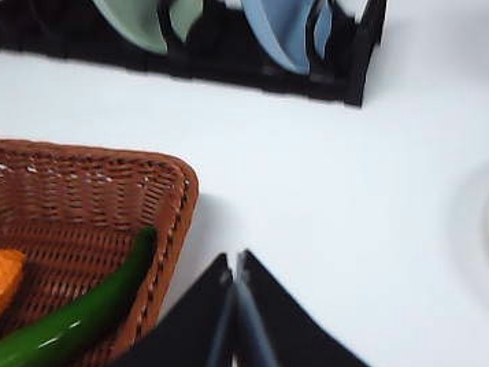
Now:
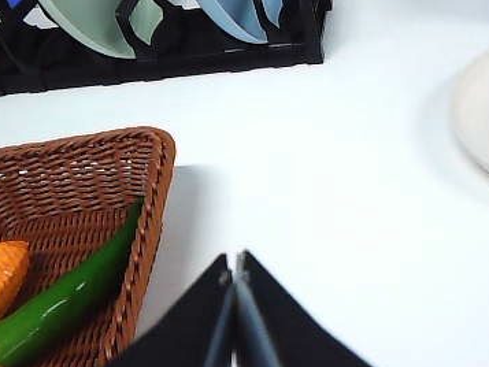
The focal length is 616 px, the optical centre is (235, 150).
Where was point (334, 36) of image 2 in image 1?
[378, 77]
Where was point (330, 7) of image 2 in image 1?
[379, 42]
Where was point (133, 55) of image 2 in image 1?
[165, 50]
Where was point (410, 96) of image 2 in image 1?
[445, 172]
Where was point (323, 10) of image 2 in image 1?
[372, 45]
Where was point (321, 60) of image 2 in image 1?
[359, 103]
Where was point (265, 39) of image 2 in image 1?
[306, 68]
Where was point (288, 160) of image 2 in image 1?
[307, 215]
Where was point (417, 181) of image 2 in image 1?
[437, 276]
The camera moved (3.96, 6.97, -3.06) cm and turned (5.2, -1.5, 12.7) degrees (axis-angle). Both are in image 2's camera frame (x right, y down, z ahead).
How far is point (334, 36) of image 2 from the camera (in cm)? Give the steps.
Match in image 1: (378, 77)
Lens distortion: small
Corrected for the turn = (378, 77) rotated by (-5.2, 1.5, -12.7) degrees = (380, 101)
Parallax in y = 101 - 36 = 65 px
Pixels from centre = 101 - 150 = -49 px
Depth = (focal length · move down - pixels from centre · move ahead) / parallax = (616 · 6.97 - (-49) · (-3.06)) / 65 = (4293.52 - 149.94) / 65 = 4143.58 / 65 = 63.7 cm
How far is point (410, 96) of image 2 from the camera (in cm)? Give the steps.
Match in image 1: (445, 172)
Lens distortion: small
Corrected for the turn = (445, 172) rotated by (-5.2, 1.5, -12.7) degrees = (470, 179)
Parallax in y = 179 - 96 = 83 px
Pixels from centre = 179 - 150 = 29 px
Depth = (focal length · move down - pixels from centre · move ahead) / parallax = (616 · 6.97 - 29 · (-3.06)) / 83 = (4293.52 - (-88.74)) / 83 = 4382.26 / 83 = 52.8 cm
